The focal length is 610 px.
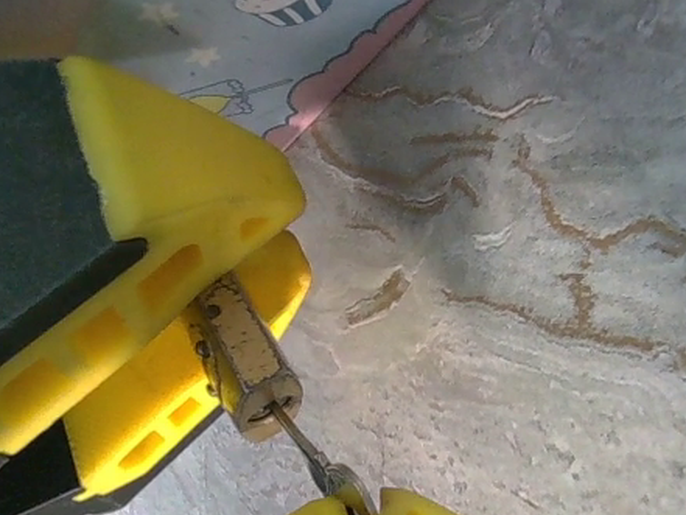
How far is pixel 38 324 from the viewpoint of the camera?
0.072 metres

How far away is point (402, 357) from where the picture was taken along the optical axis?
0.130 meters

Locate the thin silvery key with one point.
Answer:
(308, 450)

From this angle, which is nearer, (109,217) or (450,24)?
(109,217)

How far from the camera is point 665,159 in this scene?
3.26 inches

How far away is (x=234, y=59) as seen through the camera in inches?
4.79

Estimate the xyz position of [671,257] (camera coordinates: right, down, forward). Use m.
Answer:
(0.045, 0.000, 0.082)

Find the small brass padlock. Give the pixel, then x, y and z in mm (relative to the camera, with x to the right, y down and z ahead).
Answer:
(245, 355), at (-14, 14, 85)

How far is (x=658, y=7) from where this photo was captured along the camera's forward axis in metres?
0.084

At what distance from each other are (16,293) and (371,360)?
8.4cm

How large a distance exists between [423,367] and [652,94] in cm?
6.6

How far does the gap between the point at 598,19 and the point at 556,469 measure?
2.78 inches

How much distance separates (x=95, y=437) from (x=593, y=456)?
0.271 feet

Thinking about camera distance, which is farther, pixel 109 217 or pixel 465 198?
pixel 465 198

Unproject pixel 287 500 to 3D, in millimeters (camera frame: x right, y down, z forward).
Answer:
(-17, 72, 175)

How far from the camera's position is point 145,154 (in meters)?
0.084

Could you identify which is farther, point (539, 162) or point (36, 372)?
point (539, 162)

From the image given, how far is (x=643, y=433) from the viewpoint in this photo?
0.280 feet

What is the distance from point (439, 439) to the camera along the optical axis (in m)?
0.121
